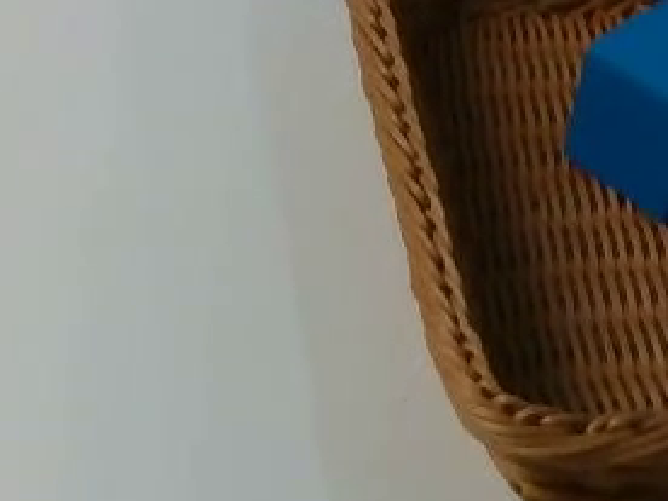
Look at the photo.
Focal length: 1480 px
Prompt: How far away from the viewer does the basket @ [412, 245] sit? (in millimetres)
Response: about 470 millimetres

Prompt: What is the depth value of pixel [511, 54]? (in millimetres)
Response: about 624 millimetres

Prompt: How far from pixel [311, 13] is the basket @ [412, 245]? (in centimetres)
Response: about 21.1 centimetres

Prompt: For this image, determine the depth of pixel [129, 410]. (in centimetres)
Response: about 49.8 centimetres

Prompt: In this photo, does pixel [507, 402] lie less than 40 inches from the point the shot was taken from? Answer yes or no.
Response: yes

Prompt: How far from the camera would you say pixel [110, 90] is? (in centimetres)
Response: about 61.3 centimetres

